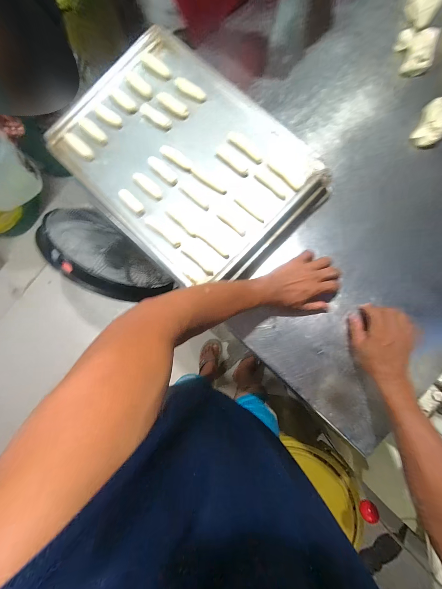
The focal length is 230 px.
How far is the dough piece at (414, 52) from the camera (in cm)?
48.2
